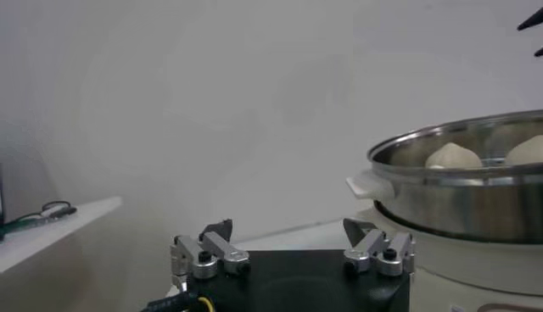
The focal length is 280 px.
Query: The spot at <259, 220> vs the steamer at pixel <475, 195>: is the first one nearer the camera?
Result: nope
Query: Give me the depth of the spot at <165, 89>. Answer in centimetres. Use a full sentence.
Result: The camera sees the spot at <165, 89> at a depth of 67.2 cm.
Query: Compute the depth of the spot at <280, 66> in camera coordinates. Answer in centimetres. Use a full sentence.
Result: In this image, the depth of the spot at <280, 66> is roughly 66.2 cm.
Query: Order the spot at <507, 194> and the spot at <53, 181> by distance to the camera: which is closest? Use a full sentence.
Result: Checking the spot at <507, 194> against the spot at <53, 181>, the one with less depth is the spot at <507, 194>.
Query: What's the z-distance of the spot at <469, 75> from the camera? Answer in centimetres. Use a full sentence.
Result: Along the camera's viewing axis, the spot at <469, 75> is 65.8 cm out.
